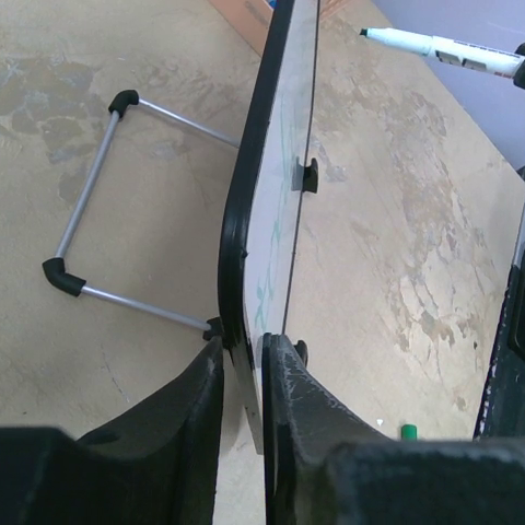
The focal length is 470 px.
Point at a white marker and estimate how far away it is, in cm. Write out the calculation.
Pixel: (474, 57)
Edge pixels: (361, 30), (518, 67)
Size in the image = √((518 - 361)² + (67 - 30)²) = 161 px
Physical size ≈ 7.2 cm
Distance from the camera = focal length × physical size / size in the image = 470 × 7.2 / 161 = 21.0 cm
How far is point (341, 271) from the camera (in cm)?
40.0
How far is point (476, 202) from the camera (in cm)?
59.8
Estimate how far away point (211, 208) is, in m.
0.347
